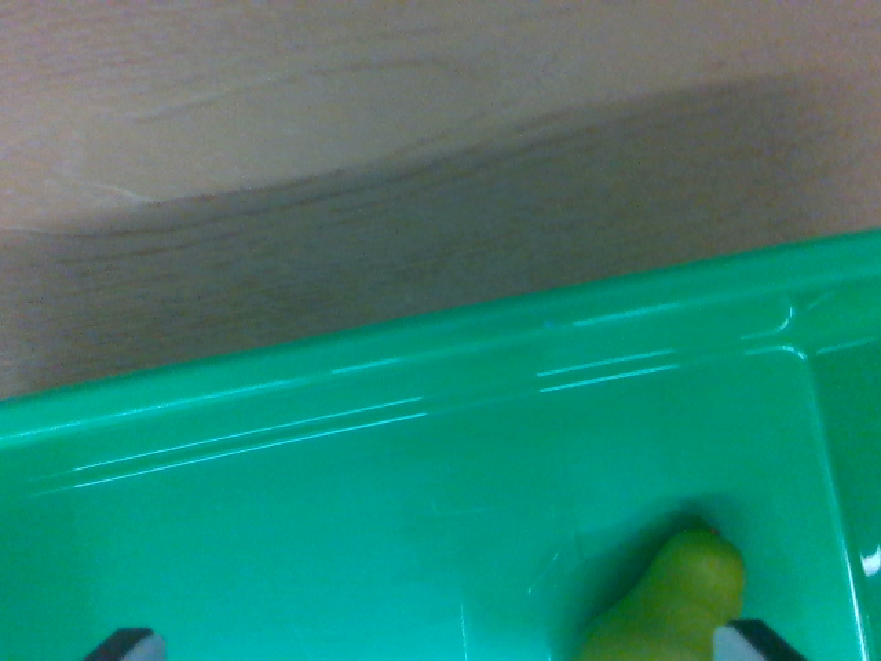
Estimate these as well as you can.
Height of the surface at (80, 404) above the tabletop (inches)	5.0
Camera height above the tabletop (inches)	13.4
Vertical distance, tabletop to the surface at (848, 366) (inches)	1.1
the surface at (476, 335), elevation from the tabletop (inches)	5.1
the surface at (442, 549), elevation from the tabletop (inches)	0.0
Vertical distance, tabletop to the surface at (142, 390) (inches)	5.0
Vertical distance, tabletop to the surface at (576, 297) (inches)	5.0
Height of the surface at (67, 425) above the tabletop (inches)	5.0
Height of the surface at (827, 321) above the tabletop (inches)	1.1
